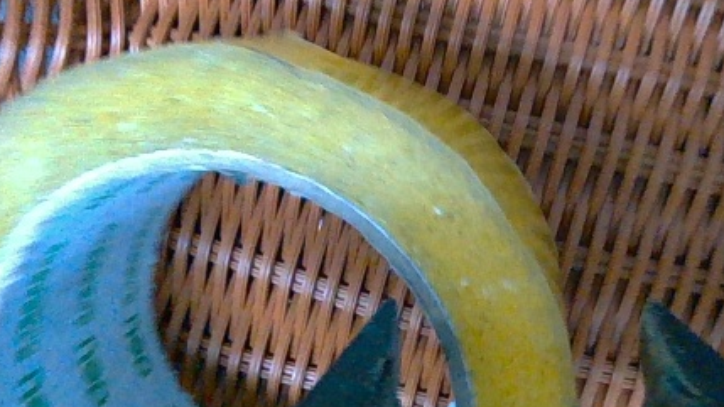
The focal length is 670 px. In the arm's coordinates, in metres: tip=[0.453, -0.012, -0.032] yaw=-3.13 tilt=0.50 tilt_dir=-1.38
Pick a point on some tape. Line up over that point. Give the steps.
Tape: at (333, 141)
Spot straight below the gripper: (504, 317)
Offset right in the picture ≈ -0.025 m
Offset up in the picture ≈ 0.026 m
Picture right, in the arm's axes = (cos(yaw), sin(yaw)) = (cos(-3.13), sin(-3.13)) = (-1.000, -0.012)
Picture up, in the arm's axes = (-sin(yaw), cos(yaw)) = (0.012, -1.000)
Move = offset right × picture right + offset up × picture up = -0.025 × (-1.000, -0.012) + 0.026 × (0.012, -1.000) = (0.025, -0.026) m
Goal = tip + move = (0.453, -0.012) + (0.025, -0.026) = (0.478, -0.038) m
Length of the move = √(0.025² + (-0.026)²) = 0.036 m
Already lined up (within 0.02 m)? 0.036 ≥ 0.02, so no
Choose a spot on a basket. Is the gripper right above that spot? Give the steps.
Basket: at (670, 7)
Spot straight below the gripper: (504, 317)
Offset right in the picture ≈ 0.035 m
Offset up in the picture ≈ 0.057 m
Picture right, in the arm's axes = (cos(yaw), sin(yaw)) = (cos(-3.13), sin(-3.13)) = (-1.000, -0.012)
Picture up, in the arm's axes = (-sin(yaw), cos(yaw)) = (0.012, -1.000)
Move = offset right × picture right + offset up × picture up = 0.035 × (-1.000, -0.012) + 0.057 × (0.012, -1.000) = (-0.034, -0.057) m
Goal = tip + move = (0.453, -0.012) + (-0.034, -0.057) = (0.419, -0.069) m
Length of the move = √((-0.034)² + (-0.057)²) = 0.066 m
Lined up (within 0.02 m)? 0.066 ≥ 0.02, so no
